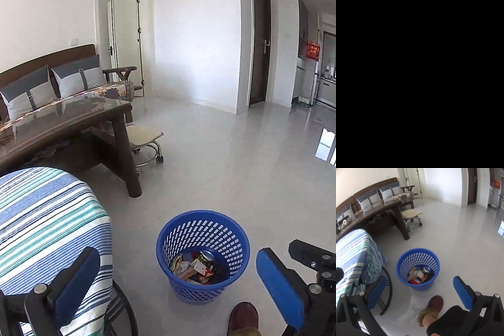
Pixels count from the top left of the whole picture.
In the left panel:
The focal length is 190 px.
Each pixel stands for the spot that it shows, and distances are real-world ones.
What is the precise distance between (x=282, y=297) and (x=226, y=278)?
56.7cm

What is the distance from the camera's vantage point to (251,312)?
429 millimetres

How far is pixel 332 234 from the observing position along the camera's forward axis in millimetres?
671

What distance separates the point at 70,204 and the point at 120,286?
0.46 m

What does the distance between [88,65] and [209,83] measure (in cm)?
145.2

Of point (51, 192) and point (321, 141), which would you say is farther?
point (321, 141)

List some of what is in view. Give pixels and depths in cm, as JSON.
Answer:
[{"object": "blue striped cloth", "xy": [18, 225], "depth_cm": 26.9}, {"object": "blue perforated waste basket", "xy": [202, 228], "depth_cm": 57.7}, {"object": "dark coffee table", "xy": [66, 123], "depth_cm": 62.3}, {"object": "can", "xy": [207, 255], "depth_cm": 60.0}]

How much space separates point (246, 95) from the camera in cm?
212.8

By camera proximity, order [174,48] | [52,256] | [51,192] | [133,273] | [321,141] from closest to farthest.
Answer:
[52,256], [51,192], [133,273], [321,141], [174,48]

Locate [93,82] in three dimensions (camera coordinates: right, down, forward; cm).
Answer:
(-82.5, -95.7, 181.9)

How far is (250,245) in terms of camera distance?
0.70 metres

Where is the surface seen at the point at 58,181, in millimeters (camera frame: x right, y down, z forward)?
(-247, 24, 377)

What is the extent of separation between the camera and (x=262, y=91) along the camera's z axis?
2.63 m

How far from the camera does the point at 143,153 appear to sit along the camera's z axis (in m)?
1.34

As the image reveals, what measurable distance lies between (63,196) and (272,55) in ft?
11.13

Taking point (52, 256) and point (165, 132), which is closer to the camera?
point (52, 256)

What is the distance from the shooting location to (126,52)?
2.77 metres

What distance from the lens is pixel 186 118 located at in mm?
1980
